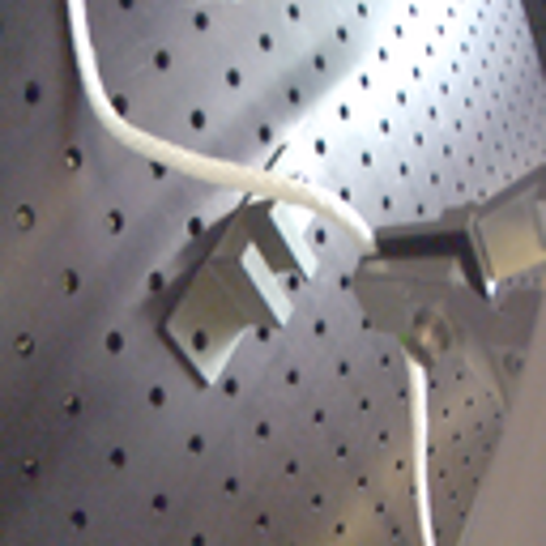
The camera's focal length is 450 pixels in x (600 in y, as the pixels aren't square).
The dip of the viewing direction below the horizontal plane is 54°.
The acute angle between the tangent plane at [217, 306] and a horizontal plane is 1°.
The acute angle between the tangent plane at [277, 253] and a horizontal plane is 88°.
